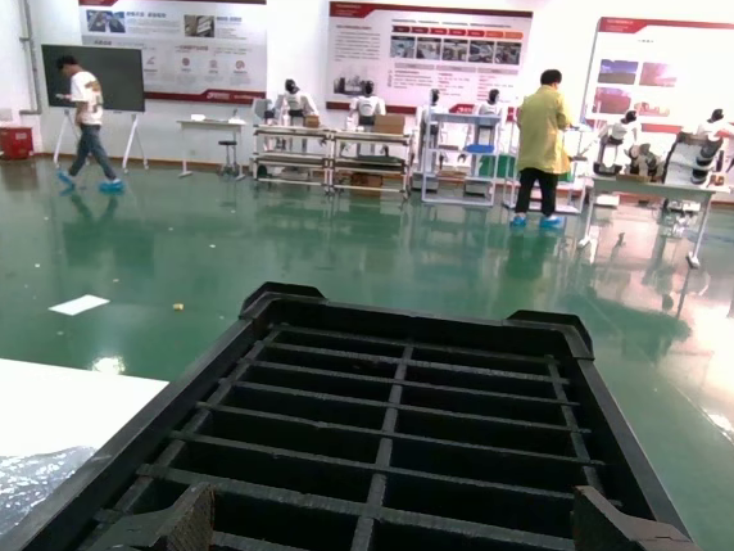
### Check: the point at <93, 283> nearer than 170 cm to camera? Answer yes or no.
no

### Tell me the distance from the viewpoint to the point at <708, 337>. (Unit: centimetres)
approximately 281.3 cm

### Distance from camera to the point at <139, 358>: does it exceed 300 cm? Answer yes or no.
no

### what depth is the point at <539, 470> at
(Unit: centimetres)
approximately 34.7 cm

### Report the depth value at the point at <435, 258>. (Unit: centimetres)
approximately 378.6 cm

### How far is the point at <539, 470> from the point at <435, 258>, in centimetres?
approximately 347.1 cm

